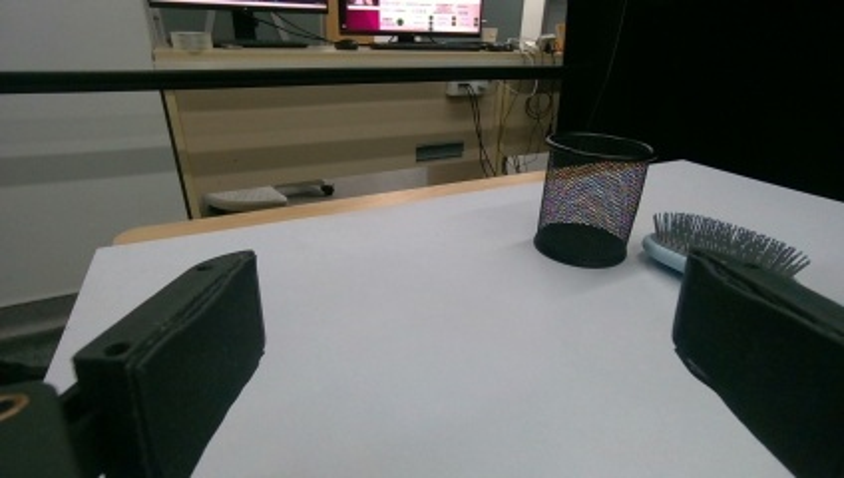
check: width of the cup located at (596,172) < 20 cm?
yes

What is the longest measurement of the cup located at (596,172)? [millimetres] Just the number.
122

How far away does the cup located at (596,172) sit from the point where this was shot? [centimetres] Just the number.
33.7

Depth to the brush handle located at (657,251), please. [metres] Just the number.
0.369

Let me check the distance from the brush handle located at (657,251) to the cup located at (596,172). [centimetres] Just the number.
9.7

